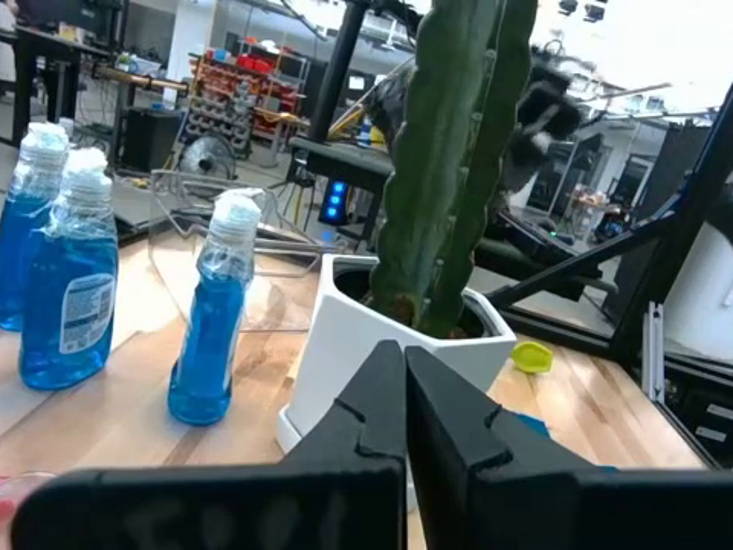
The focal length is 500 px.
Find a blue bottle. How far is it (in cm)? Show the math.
Pixel: (64, 349)
Opposite edges: (61, 386), (86, 149)
Size in pixels = sqrt((86 - 61)**2 + (386 - 149)**2) = 238 px
Actual size ~ 17.3 cm
Distance from the camera = focal length * actual size / size in pixels = 500 * 17.3 / 238 = 36.3 cm
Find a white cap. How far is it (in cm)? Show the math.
Pixel: (234, 220)
Opposite edges: (229, 241), (243, 190)
Size in pixels = sqrt((243 - 229)**2 + (241 - 190)**2) = 53 px
Actual size ~ 3.7 cm
Distance from the camera = focal length * actual size / size in pixels = 500 * 3.7 / 53 = 34.9 cm
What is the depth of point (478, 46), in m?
0.260
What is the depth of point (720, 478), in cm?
3.6
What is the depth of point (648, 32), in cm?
405.8
